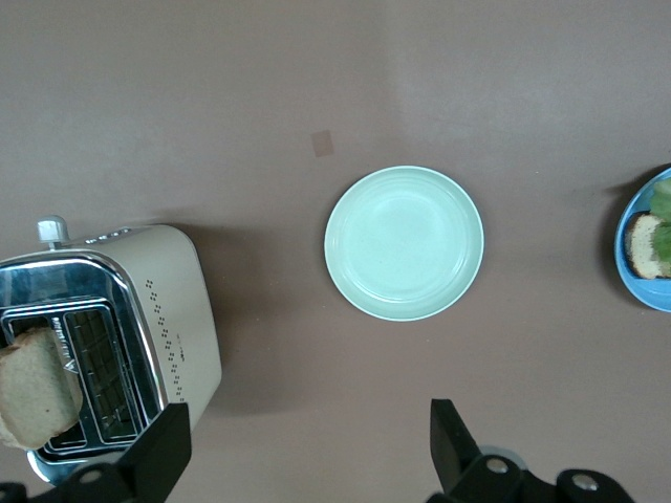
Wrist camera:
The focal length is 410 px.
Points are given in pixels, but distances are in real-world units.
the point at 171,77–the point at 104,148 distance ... 0.125 metres.
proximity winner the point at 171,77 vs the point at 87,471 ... The point at 87,471.
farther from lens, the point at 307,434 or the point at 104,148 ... The point at 307,434.
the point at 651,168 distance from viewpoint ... 0.504 metres.
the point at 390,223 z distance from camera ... 0.518 metres.
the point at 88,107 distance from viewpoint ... 0.498 metres.
